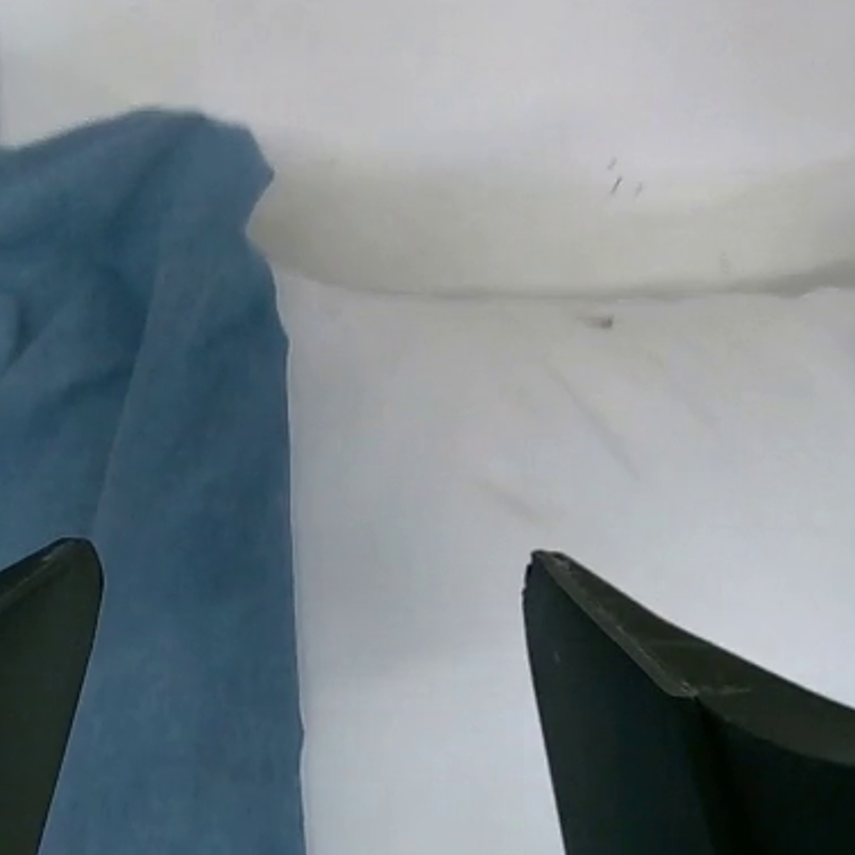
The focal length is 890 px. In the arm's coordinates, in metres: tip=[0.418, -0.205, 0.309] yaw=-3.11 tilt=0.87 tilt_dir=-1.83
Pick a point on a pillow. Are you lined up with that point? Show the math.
Pillow: at (638, 481)
Going straight down, the gripper lands at: (191, 493)
Error right in the image ≈ 0.167 m
Error up in the image ≈ -0.001 m
Image right, in the arm's axes = (cos(yaw), sin(yaw)) = (cos(-3.11), sin(-3.11)) = (-1.000, -0.032)
Image up, in the arm's axes = (-sin(yaw), cos(yaw)) = (0.032, -1.000)
Move = error right × image right + error up × image up = 0.167 × (-1.000, -0.032) + (-0.001) × (0.032, -1.000) = (-0.167, -0.004) m
New position = tip + move = (0.418, -0.205) + (-0.167, -0.004) = (0.251, -0.209) m
Length of the move = √((-0.167)² + (-0.004)²) = 0.167 m
Lined up (within 0.02 m)? 0.167 ≥ 0.02, so no
